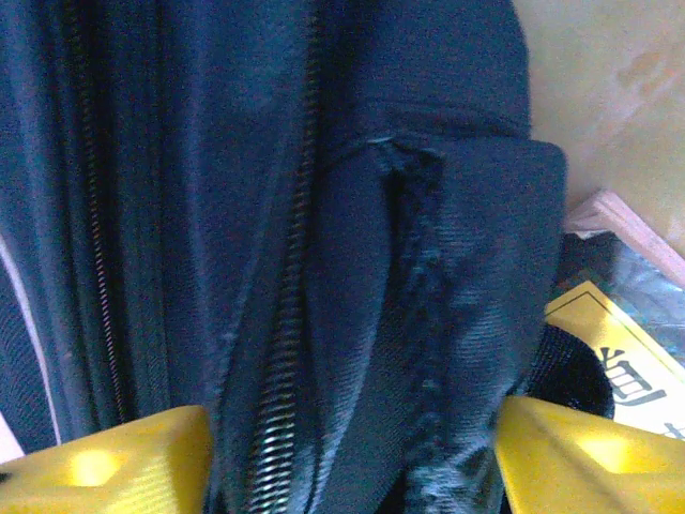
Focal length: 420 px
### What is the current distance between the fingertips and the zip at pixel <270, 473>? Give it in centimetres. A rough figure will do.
About 2 cm straight-line.

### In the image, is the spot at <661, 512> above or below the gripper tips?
In the image, the spot at <661, 512> is below the gripper tips.

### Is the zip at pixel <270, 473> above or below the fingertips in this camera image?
In the camera image, the zip at pixel <270, 473> is below the fingertips.

